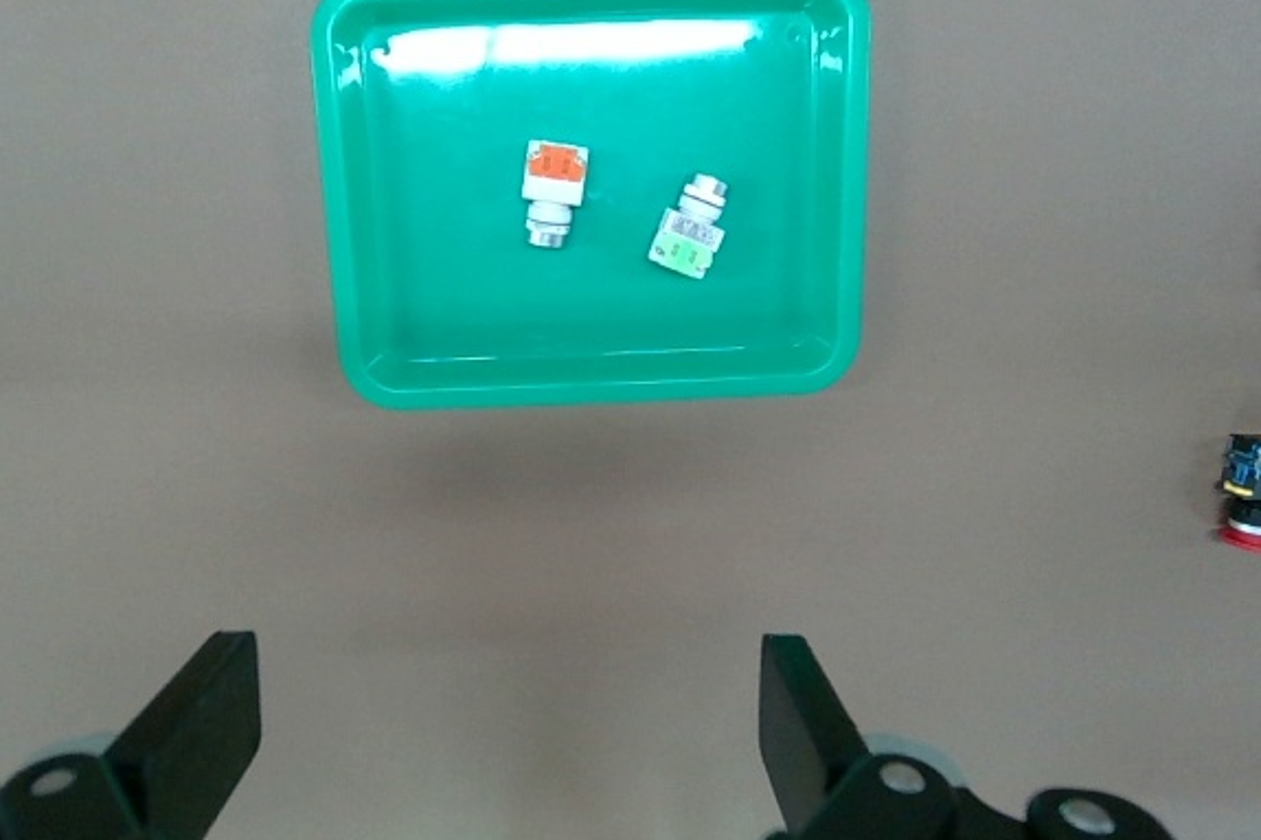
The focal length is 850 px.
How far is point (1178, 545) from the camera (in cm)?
60.8
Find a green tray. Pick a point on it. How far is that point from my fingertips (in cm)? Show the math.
Where the fingertips would meet: at (512, 653), depth ≈ 16.4 cm
Green tray: at (726, 71), depth ≈ 53.4 cm
Forward = object depth − fingertip depth = 53.4 − 16.4 = 37.0 cm
Right of the fingertips ≈ 11.1 cm
Down from the fingertips ≈ -22.6 cm
Straight-line distance = √(forward² + right² + down²) = √(37.0² + 11.1² + (-22.6)²) = 44.8 cm
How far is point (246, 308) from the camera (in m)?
0.559
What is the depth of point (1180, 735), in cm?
64.3
